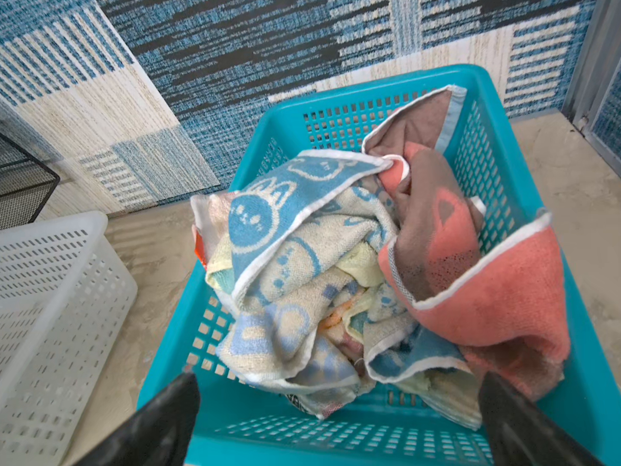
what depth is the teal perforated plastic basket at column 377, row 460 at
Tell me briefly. Looks like 13.5cm.
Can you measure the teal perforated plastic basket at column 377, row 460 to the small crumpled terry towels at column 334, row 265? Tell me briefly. I'd say 12.0cm.
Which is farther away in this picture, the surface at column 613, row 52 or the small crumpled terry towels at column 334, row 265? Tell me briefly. That would be the surface at column 613, row 52.
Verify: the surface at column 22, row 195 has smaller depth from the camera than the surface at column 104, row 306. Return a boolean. False
